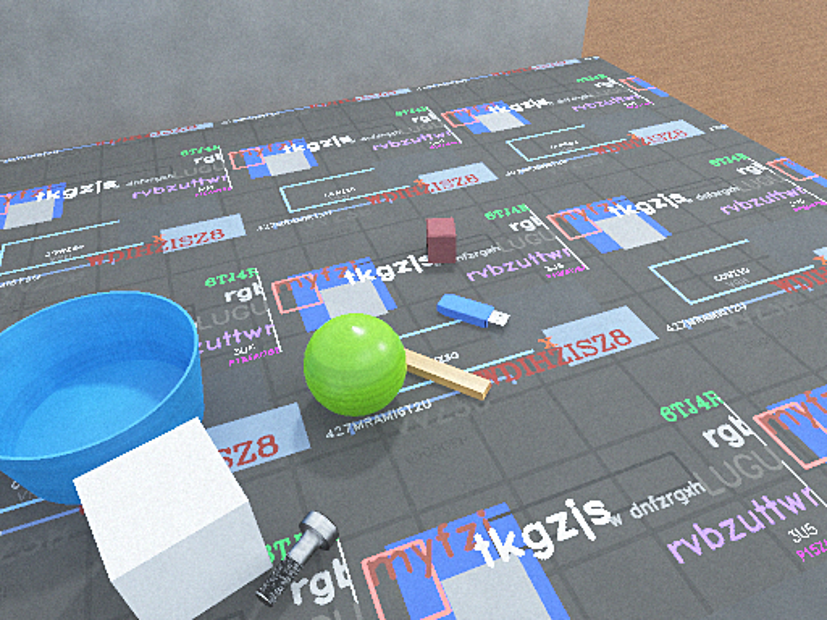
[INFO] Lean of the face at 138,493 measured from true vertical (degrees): 90°
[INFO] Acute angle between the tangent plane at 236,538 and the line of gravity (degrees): 0°
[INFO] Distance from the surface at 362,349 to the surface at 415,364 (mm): 66 mm
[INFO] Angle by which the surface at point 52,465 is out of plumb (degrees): 9°
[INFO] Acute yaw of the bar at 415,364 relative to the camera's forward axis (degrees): 59°
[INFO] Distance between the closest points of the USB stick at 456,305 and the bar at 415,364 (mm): 47 mm
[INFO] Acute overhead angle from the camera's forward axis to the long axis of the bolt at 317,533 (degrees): 34°
